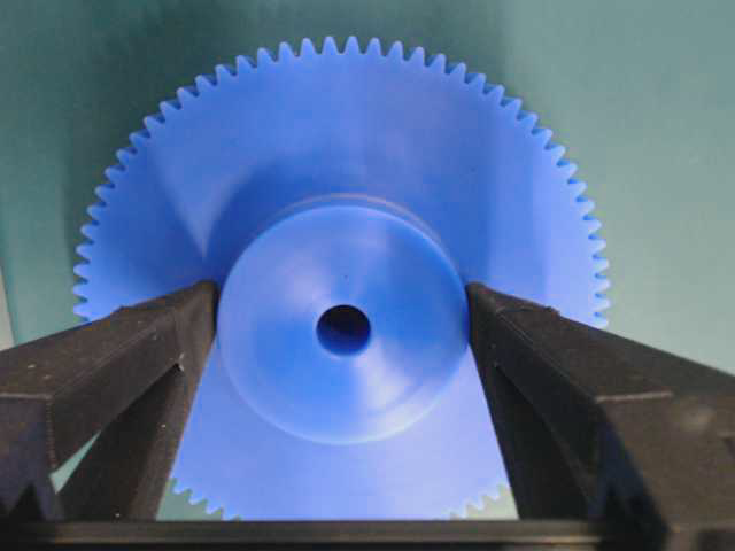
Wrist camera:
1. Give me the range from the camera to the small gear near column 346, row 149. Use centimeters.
Roughly 15.9 centimeters from the viewpoint.
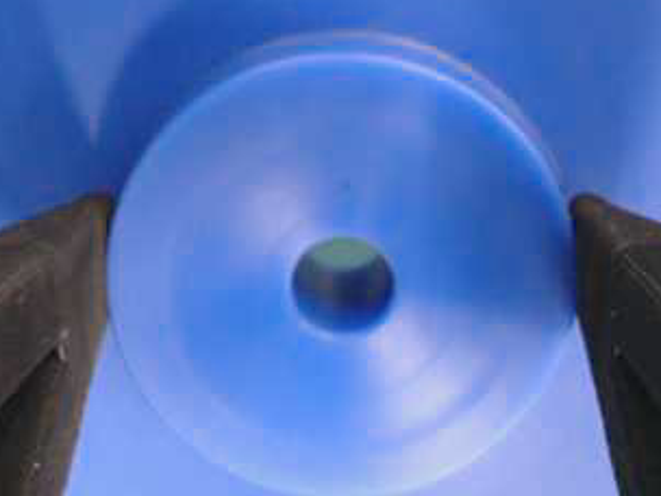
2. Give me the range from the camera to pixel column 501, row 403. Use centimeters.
Roughly 16.4 centimeters from the viewpoint.
